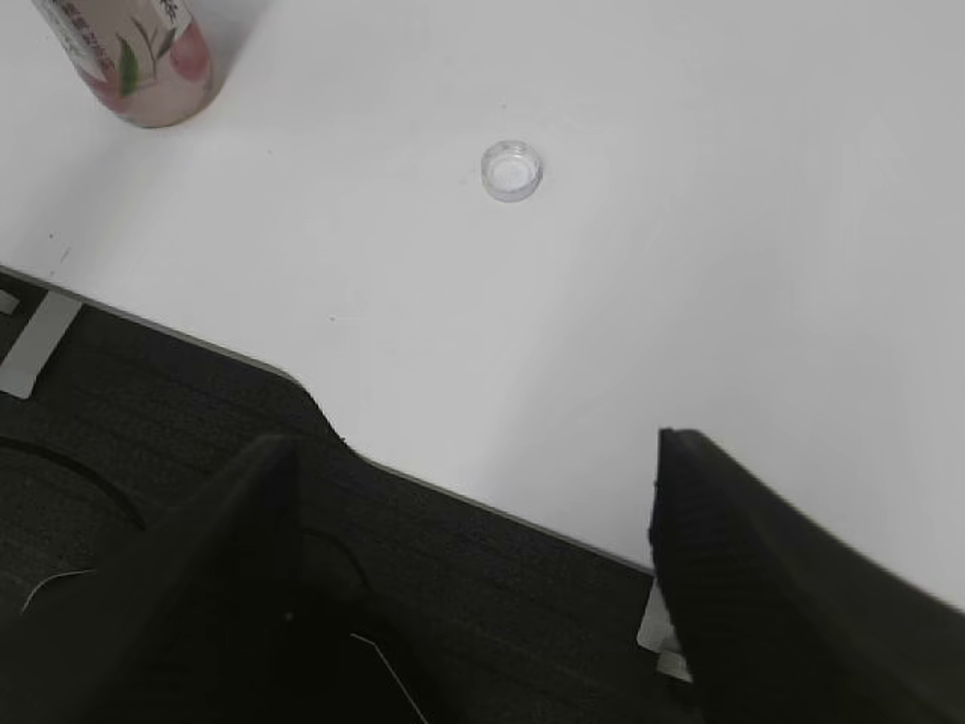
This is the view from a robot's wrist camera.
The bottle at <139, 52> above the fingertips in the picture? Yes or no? Yes.
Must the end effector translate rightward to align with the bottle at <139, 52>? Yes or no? No.
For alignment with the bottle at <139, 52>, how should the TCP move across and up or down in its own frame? Shift 152 millimetres to the left and 49 millimetres up.
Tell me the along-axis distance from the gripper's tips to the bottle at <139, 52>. About 274 millimetres along the axis.
